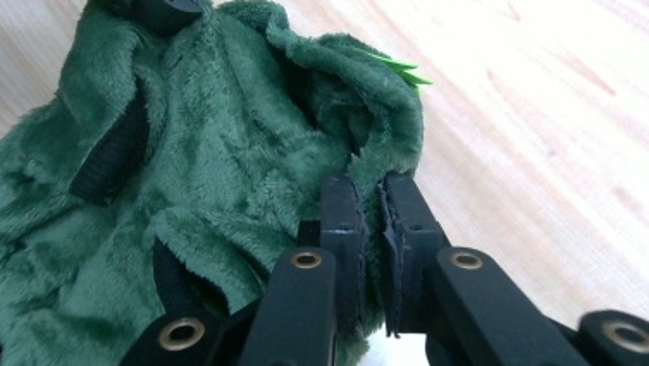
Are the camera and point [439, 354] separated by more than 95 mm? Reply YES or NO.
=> NO.
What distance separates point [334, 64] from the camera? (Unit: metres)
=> 0.111
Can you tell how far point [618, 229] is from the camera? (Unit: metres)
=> 0.177
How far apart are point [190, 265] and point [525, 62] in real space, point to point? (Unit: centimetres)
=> 21.6
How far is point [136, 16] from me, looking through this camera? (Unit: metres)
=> 0.111
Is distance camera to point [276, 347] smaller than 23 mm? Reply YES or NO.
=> NO.
